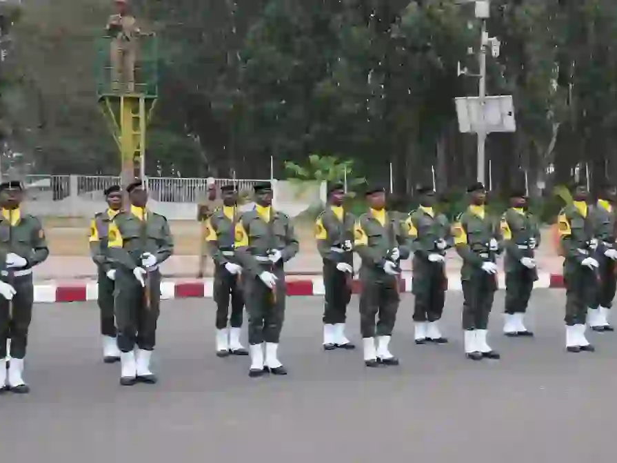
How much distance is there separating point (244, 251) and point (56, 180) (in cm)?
2655

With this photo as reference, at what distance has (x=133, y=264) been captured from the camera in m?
8.71

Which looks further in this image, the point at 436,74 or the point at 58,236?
the point at 436,74

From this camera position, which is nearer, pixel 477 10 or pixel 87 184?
pixel 477 10

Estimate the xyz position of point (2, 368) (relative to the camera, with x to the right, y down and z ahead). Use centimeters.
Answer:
(-262, 118, 848)

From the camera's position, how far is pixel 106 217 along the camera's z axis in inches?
368

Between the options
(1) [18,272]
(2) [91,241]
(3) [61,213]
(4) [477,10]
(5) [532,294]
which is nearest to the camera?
(1) [18,272]

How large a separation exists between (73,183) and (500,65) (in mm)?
15675

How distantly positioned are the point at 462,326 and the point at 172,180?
24587 millimetres

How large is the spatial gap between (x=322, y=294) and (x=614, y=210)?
5.49m

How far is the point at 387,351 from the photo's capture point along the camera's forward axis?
9.86 m

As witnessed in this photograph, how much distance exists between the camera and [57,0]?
1578 inches

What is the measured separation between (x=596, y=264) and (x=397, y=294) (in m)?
2.37

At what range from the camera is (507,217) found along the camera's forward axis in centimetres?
1147

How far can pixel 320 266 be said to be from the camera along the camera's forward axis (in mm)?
19767

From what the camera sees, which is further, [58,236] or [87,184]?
[87,184]

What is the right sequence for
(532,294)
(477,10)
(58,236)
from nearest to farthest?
(532,294), (477,10), (58,236)

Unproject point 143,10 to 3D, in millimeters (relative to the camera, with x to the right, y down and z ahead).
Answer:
(-6644, -8929, 39717)

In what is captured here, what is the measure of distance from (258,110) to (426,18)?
25.1 feet

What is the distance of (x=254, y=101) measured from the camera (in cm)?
3702

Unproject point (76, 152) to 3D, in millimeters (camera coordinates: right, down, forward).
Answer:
(-8831, -2998, 37625)

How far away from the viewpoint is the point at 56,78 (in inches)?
1537

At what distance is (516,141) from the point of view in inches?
1550
